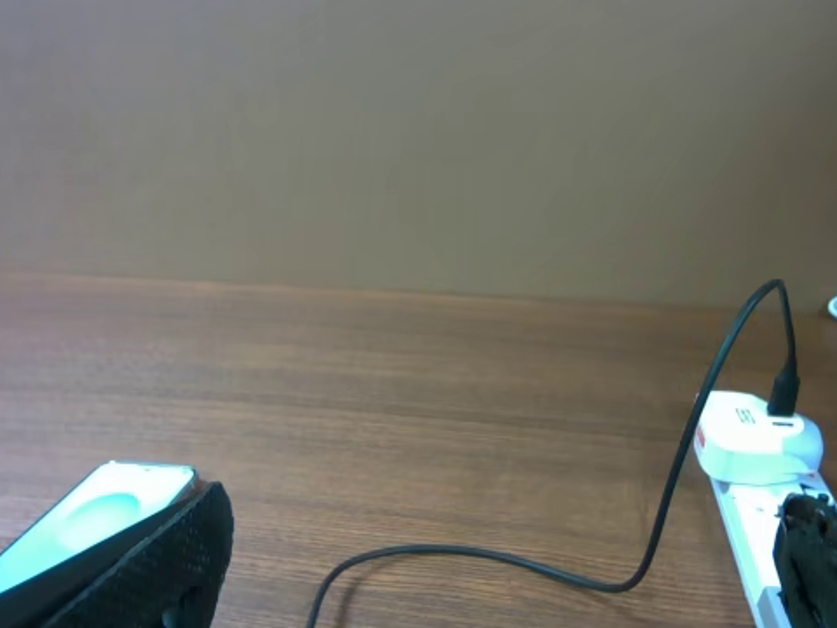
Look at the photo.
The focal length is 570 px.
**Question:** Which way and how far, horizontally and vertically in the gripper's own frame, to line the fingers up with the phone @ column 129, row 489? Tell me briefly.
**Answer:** Move the gripper 233mm left and 171mm down.

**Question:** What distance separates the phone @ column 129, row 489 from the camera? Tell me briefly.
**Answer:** Its depth is about 345mm.

